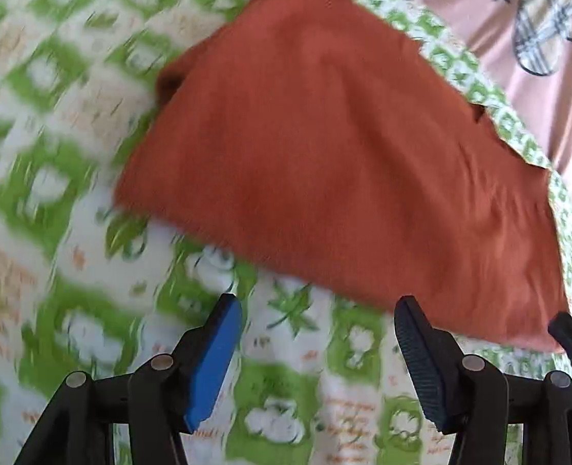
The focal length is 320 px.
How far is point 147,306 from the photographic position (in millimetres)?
102

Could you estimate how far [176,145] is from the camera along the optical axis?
0.12 meters

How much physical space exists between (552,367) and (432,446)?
0.857 ft

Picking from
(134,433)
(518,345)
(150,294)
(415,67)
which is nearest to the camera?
(134,433)

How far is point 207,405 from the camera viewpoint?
75mm

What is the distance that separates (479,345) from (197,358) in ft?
0.72

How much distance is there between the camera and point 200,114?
129 mm

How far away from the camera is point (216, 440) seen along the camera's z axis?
9.9cm

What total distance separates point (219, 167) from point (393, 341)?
124mm

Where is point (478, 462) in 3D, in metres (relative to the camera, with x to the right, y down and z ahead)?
(0.034, 0.045, 0.039)

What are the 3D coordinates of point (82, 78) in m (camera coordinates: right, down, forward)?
(-0.097, -0.069, 0.111)

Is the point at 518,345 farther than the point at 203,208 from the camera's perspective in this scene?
Yes

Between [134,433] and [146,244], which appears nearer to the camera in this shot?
[134,433]

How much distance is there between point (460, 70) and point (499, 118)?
10.4cm

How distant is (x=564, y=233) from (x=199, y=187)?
2.187 feet

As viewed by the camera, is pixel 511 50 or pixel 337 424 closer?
pixel 337 424

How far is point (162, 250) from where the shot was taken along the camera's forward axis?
11.3cm

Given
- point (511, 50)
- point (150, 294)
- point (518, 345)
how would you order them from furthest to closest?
point (511, 50)
point (518, 345)
point (150, 294)

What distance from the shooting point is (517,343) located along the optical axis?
22.4 cm

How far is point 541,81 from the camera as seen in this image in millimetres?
346

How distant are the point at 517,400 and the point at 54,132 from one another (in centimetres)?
18.0

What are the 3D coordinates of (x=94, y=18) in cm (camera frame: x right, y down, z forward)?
(-11.2, -11.6, 12.2)

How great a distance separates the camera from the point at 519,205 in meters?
0.33
